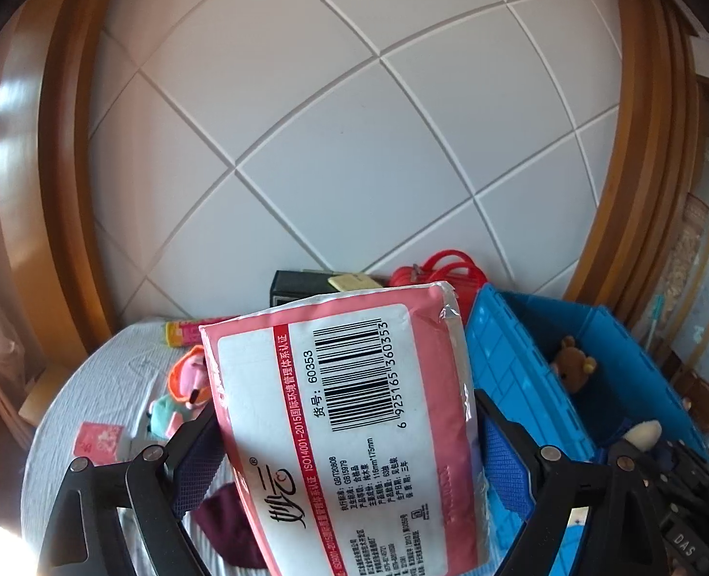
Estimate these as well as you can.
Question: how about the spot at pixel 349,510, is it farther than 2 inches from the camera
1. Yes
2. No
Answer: 1.

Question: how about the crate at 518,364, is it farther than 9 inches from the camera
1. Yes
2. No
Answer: 1.

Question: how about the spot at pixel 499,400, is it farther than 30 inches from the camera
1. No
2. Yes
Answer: 1.

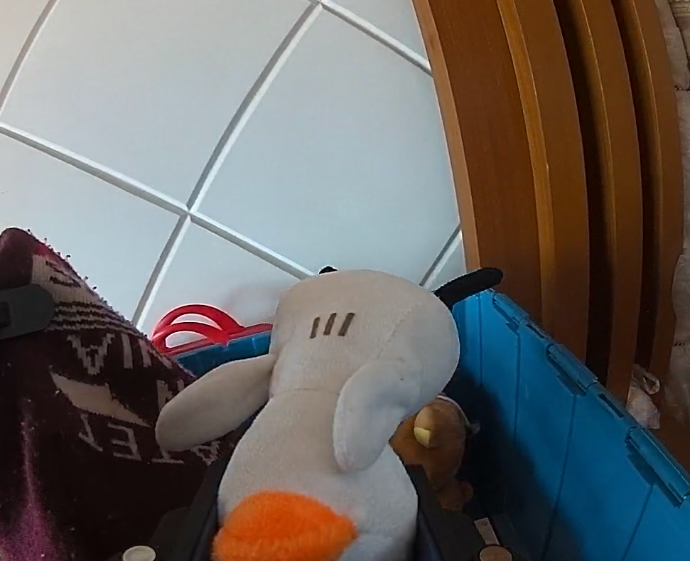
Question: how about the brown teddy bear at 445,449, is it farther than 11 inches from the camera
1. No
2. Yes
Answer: 2.

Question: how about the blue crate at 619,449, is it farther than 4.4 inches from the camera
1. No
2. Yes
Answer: 2.

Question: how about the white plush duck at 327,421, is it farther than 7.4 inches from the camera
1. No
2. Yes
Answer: 1.

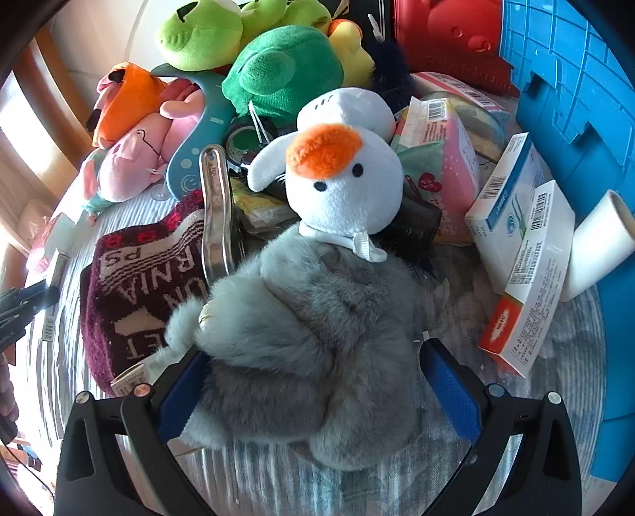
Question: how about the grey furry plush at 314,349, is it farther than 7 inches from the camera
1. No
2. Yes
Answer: 1.

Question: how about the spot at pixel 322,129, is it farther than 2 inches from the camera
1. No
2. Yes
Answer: 2.

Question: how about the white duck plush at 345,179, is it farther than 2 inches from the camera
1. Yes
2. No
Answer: 1.

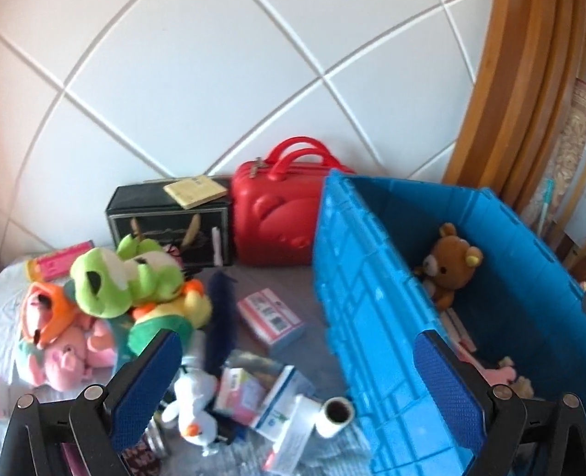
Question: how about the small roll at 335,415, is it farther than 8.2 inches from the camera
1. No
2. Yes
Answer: 2.

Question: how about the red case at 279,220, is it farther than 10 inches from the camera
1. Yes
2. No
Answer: 1.

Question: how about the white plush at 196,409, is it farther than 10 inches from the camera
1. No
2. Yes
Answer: 2.

